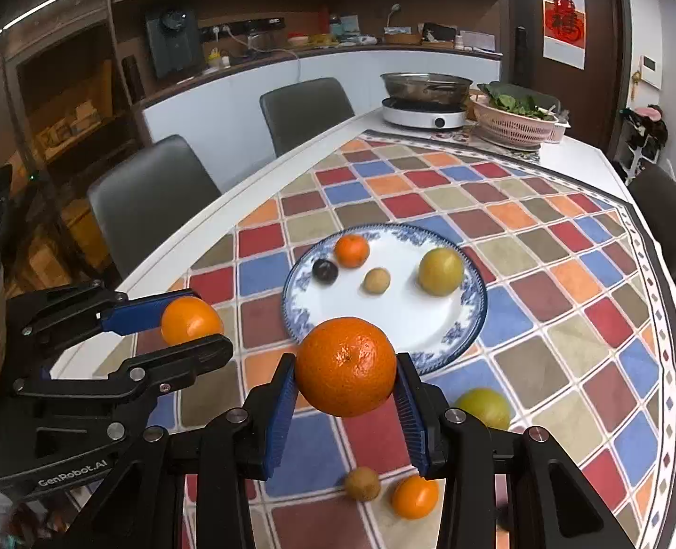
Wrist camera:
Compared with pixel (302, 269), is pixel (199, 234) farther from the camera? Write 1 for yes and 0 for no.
1
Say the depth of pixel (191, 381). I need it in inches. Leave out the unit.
4.1
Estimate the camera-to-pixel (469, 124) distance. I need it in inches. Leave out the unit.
29.6
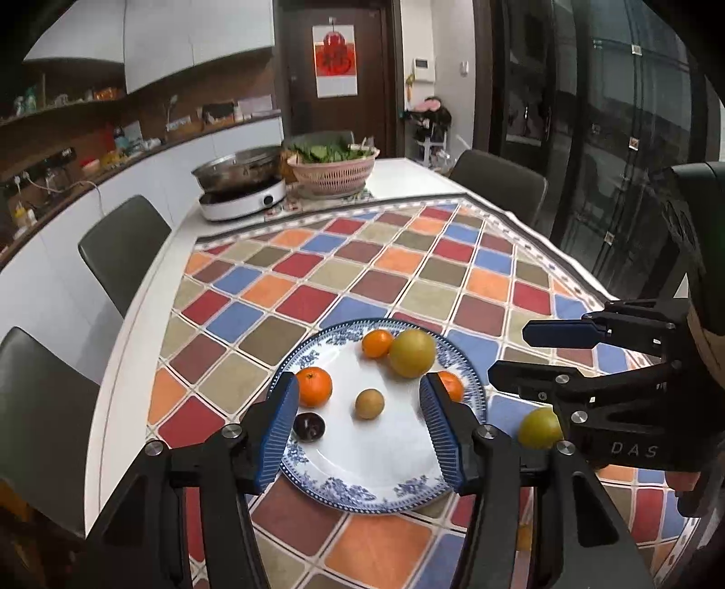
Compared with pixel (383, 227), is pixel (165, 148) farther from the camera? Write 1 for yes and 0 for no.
1
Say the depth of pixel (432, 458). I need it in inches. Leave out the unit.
8.5
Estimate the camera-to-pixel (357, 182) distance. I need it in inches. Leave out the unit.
26.2
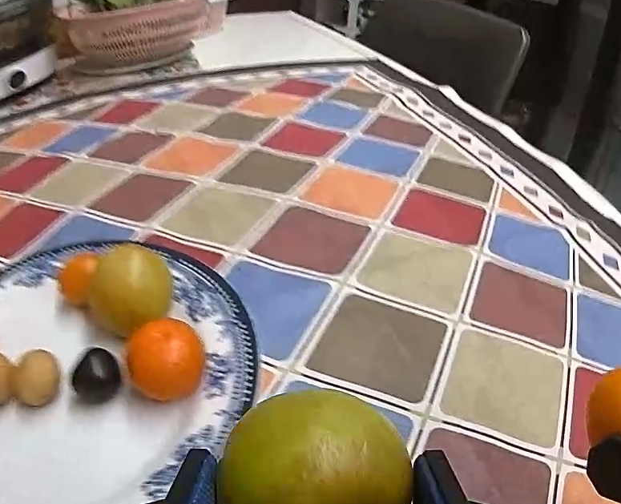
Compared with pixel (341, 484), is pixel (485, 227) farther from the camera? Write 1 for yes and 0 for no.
1
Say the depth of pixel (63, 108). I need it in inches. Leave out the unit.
22.7
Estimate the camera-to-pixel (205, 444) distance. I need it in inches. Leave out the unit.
7.9
